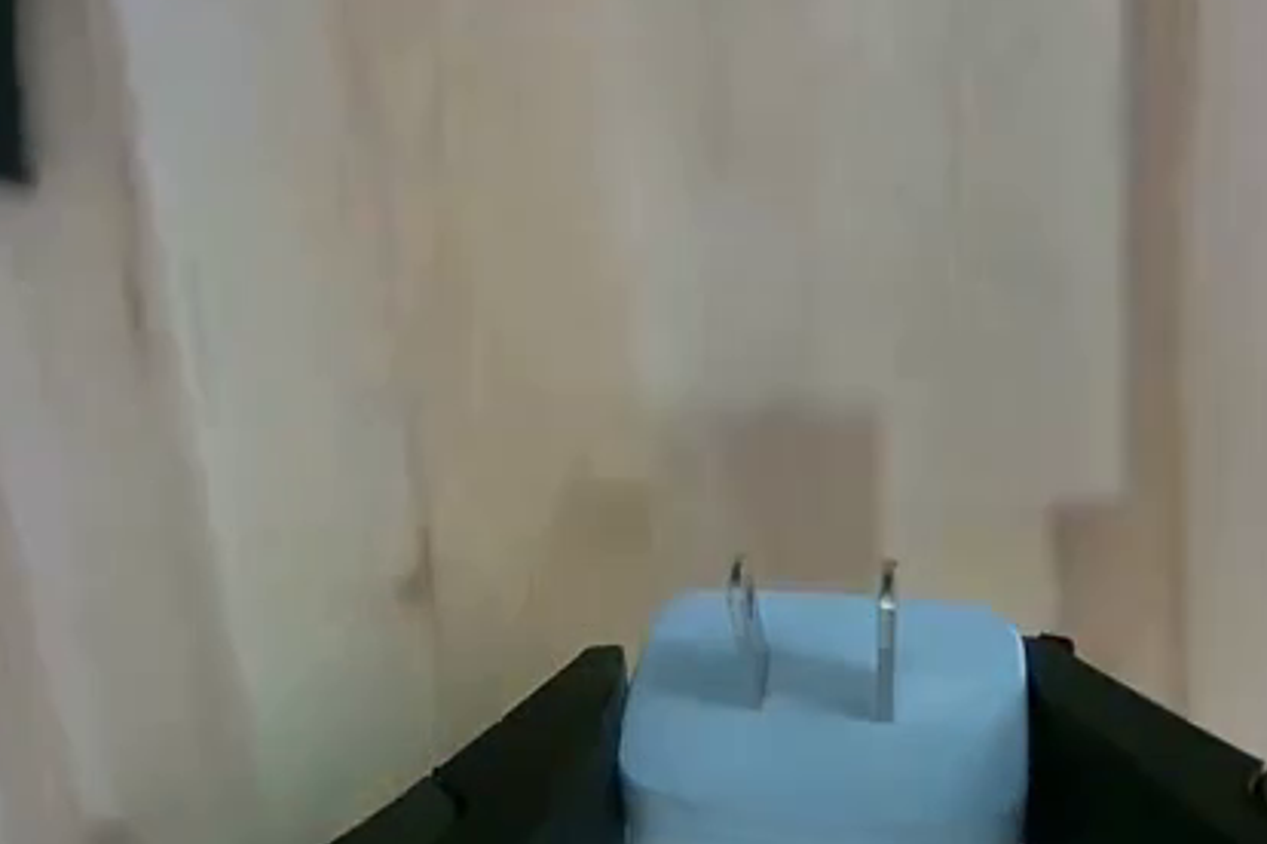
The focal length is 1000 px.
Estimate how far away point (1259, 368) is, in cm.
17.3
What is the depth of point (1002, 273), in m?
0.17
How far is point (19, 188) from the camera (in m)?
0.19
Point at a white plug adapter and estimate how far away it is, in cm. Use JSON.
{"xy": [824, 707], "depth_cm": 9.2}
